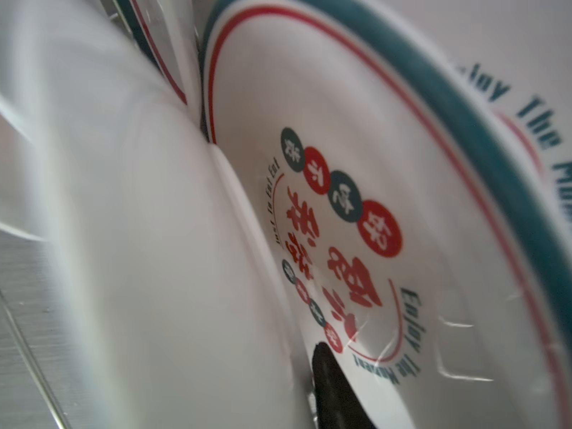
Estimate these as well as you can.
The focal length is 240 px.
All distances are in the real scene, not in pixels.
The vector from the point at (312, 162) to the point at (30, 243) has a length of 26.1 cm.
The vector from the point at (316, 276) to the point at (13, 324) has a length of 27.3 cm.
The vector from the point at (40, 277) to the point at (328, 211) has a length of 26.0 cm.
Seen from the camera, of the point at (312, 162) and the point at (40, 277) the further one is the point at (40, 277).
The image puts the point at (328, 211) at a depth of 10.1 cm.
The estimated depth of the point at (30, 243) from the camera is 20.6 cm.
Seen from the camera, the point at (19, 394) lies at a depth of 20.4 cm.
